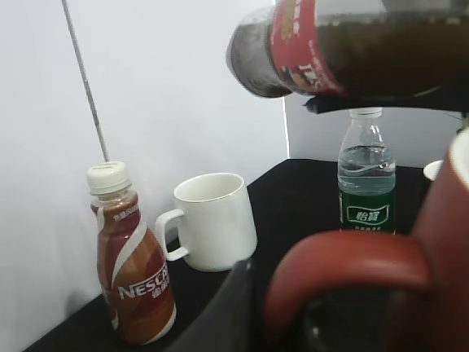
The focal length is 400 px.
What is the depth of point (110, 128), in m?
0.433
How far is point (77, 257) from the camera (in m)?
0.411
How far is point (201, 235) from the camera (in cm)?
43.6
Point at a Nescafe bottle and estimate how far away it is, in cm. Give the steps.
Location: (131, 261)
Endpoints: (108, 162), (148, 342)
Size in the image = sqrt((148 - 108)^2 + (342 - 162)^2) = 184 px
Physical size: about 16.1 cm
Distance = focal length * physical size / size in the image = 400 * 16.1 / 184 = 35.0 cm
